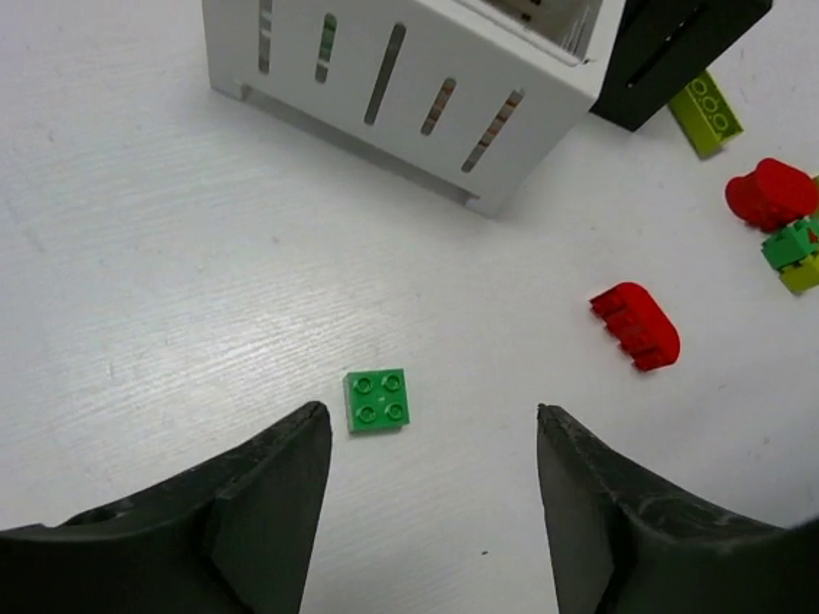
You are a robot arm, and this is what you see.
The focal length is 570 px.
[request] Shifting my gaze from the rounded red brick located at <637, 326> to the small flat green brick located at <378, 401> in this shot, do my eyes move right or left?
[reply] left
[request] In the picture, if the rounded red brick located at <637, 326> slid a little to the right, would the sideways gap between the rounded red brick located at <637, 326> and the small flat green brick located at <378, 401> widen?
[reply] yes
